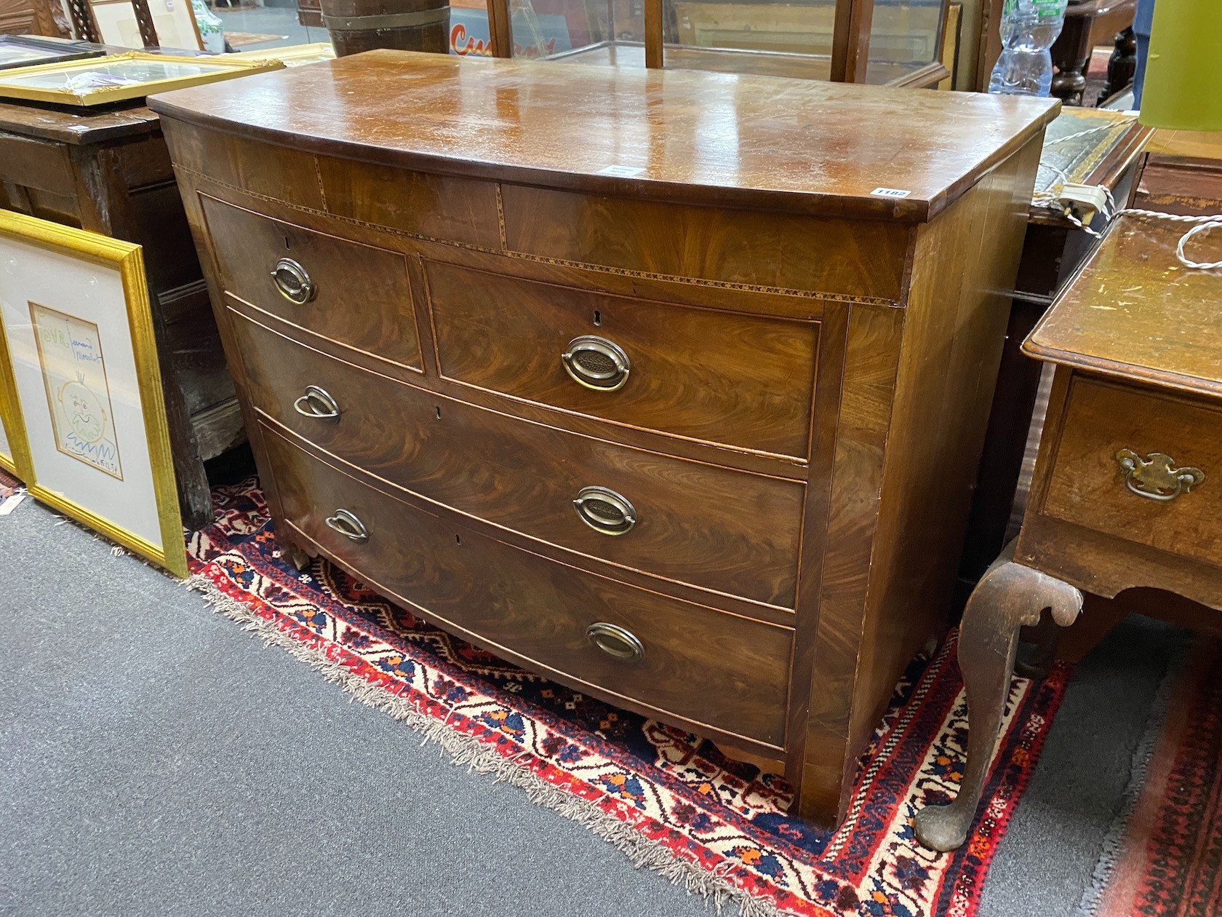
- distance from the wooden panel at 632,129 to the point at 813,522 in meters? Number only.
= 0.50
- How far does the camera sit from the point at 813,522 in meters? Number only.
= 1.33
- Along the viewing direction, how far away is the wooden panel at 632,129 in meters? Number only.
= 1.41
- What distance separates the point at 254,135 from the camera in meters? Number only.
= 1.51
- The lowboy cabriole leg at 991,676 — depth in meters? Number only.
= 1.42
